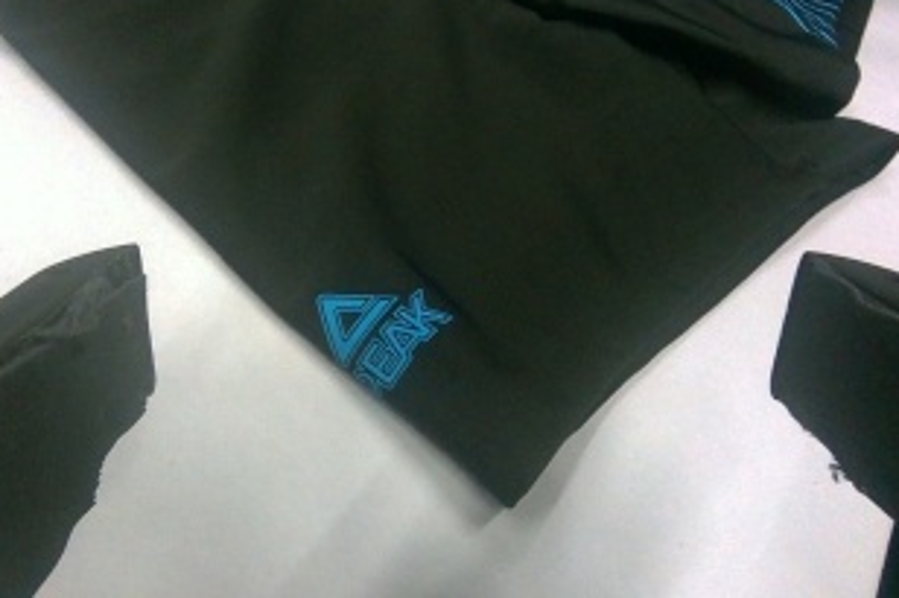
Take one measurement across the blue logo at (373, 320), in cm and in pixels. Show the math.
Physical size ≈ 2.6 cm
Edges: (343, 294), (414, 355)
Size in the image = √((414 - 343)² + (355 - 294)²) = 94 px
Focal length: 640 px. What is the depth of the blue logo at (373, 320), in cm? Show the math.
Depth = focal length · physical size / size in the image = 640 · 2.6 / 94 = 17.7 cm
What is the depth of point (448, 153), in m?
0.21
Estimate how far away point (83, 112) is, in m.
0.21
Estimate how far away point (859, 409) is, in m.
0.07
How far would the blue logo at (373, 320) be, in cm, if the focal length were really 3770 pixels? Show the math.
Depth = focal length · physical size / size in the image = 3770 · 2.6 / 94 = 104.3 cm
